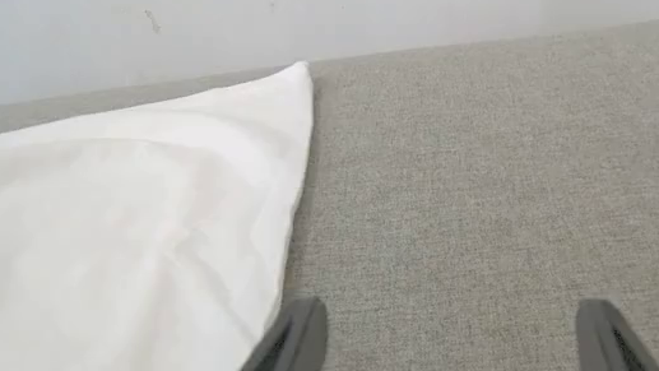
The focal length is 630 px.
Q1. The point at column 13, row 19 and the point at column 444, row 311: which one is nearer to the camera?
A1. The point at column 444, row 311 is closer.

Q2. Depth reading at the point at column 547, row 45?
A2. Approximately 38.8 cm.

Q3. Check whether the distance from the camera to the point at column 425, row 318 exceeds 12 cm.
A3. Yes

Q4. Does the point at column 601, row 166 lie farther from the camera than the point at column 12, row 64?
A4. No

